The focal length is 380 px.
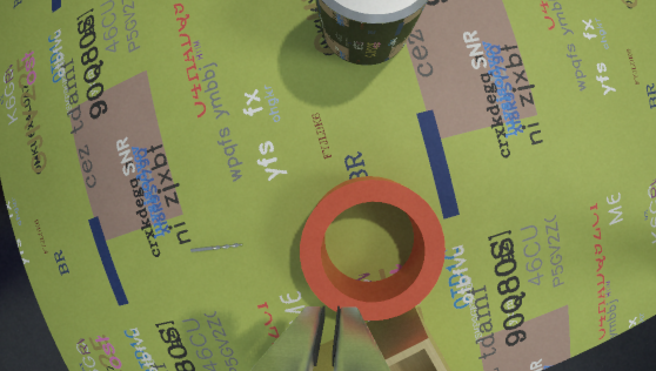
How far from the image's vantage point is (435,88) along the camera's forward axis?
0.987 ft

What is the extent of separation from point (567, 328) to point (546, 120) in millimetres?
213

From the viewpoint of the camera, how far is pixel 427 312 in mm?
316

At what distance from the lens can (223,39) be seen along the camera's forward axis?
307 mm

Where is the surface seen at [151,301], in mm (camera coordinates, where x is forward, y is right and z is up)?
(330, -176, -110)

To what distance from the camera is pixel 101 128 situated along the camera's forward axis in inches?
12.57

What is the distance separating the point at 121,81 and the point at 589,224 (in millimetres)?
470

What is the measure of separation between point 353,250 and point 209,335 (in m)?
0.162

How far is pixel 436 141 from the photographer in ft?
0.998

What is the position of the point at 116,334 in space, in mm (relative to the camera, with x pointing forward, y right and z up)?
(336, -228, -152)

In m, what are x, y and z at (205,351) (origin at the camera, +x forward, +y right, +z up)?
(0.331, -0.123, -0.160)

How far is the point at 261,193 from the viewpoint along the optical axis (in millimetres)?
315

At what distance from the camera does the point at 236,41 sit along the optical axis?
30.7 centimetres

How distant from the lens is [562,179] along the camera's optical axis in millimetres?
300

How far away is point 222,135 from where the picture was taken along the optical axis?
31.3 centimetres
